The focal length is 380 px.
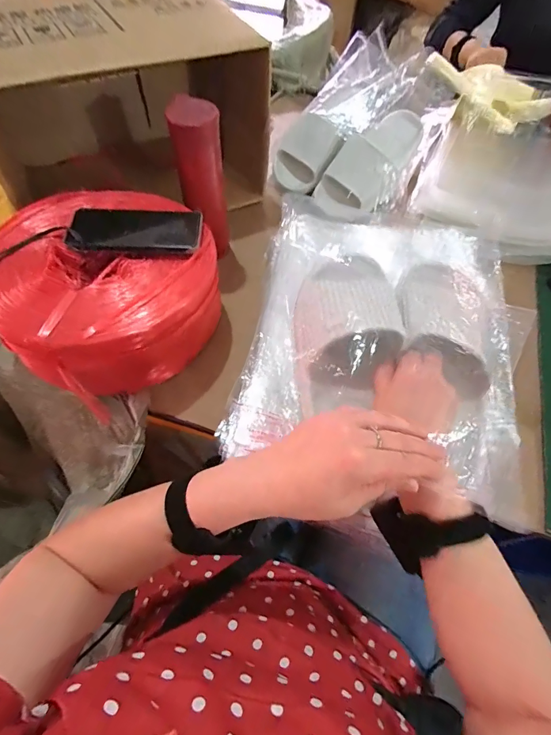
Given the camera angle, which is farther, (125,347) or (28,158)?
(28,158)

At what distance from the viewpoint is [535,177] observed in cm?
77.3

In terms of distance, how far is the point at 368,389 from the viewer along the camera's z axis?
1.231 ft

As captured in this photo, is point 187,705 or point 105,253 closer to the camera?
point 187,705

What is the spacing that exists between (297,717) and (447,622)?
148mm

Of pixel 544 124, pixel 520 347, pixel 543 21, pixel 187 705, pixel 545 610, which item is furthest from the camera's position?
pixel 545 610

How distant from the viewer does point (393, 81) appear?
0.731 meters

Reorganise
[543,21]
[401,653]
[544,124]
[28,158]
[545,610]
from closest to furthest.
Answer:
1. [401,653]
2. [28,158]
3. [544,124]
4. [543,21]
5. [545,610]

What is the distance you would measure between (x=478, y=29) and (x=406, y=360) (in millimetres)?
1164

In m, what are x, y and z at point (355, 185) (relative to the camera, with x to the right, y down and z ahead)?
(0.155, -0.345, 0.739)

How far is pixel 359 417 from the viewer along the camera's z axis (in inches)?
11.90

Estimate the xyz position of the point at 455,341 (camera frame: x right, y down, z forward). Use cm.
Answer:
(18.7, -2.6, 38.9)

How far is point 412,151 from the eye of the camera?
2.623 feet

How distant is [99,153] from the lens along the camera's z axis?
850mm

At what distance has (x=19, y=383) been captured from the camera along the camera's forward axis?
1.791 ft

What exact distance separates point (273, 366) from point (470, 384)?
0.235 metres

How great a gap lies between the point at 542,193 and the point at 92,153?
3.024 feet

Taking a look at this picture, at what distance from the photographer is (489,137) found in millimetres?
814

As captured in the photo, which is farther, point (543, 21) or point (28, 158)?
point (543, 21)

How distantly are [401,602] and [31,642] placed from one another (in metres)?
0.443

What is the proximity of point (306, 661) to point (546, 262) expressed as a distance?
75.7 centimetres

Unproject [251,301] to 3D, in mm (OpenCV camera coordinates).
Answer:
(-38, -106, 628)

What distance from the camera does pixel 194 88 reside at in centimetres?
81.6
